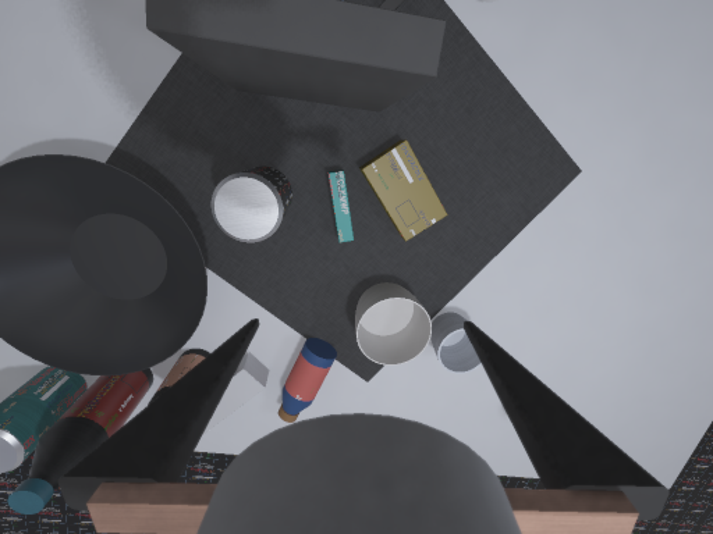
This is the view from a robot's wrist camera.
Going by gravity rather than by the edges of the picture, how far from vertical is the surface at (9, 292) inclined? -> approx. 45 degrees
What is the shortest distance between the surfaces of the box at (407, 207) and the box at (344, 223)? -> approx. 0.020 m
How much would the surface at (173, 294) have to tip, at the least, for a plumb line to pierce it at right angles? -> approx. 41 degrees
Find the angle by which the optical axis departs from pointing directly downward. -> approx. 19 degrees
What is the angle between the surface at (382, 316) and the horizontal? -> approx. 0 degrees
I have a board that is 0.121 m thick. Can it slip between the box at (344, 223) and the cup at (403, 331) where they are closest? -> no
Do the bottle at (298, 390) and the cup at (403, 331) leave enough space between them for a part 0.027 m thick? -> yes
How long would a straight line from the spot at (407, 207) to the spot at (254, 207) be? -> approx. 0.187 m
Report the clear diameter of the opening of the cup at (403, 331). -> approx. 0.093 m
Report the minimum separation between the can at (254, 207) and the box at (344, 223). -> approx. 0.048 m
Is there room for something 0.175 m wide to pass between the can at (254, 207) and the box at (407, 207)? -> no
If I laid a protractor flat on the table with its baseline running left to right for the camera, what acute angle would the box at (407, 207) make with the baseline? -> approx. 58 degrees
